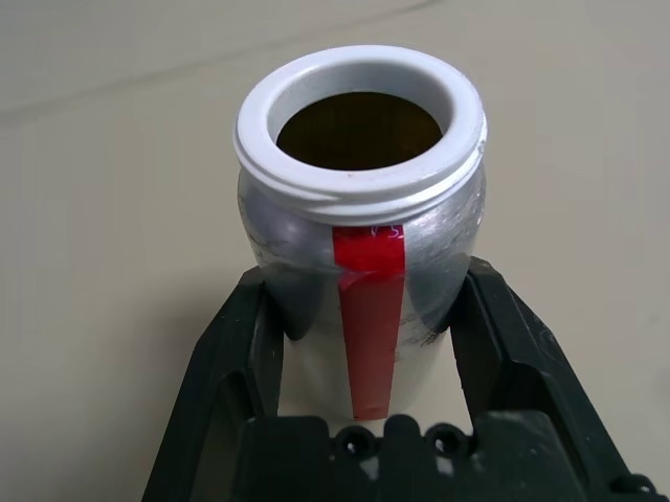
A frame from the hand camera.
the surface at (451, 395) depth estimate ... 15.5 cm
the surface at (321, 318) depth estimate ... 8.9 cm
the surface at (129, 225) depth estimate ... 23.5 cm
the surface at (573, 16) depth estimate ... 31.1 cm
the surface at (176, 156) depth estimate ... 26.9 cm
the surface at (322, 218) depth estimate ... 6.8 cm
